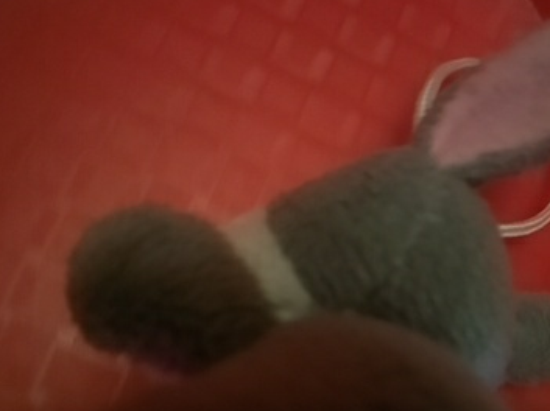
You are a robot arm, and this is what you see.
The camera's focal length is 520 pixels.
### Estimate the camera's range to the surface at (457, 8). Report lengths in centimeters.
9.6 centimeters, roughly.

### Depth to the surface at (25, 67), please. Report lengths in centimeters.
About 8.0 centimeters from the camera.

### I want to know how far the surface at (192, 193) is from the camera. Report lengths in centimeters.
7.9 centimeters or so.

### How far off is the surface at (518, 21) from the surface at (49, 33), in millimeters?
My estimate is 82 millimeters.

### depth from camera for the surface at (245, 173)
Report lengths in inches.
It's 3.2 inches away.

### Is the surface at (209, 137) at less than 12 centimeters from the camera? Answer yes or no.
yes

